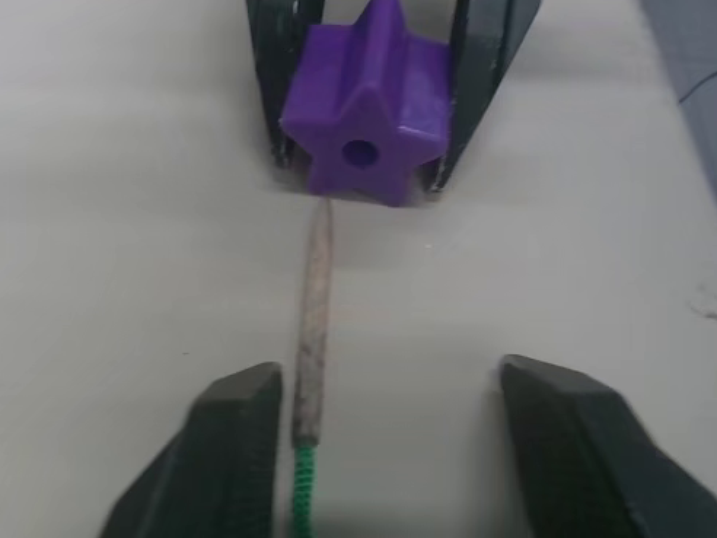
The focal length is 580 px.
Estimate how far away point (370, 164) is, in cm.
11.1
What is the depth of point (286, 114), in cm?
10.6
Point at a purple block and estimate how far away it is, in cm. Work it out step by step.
Location: (365, 108)
Opposite edges: (294, 81), (448, 105)
Apparent span = √((448 - 294)² + (105 - 81)²) = 156 px
Real span ≈ 2.9 cm
Depth = focal length · real span / apparent span = 580 · 2.9 / 156 = 10.8 cm
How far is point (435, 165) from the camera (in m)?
0.12
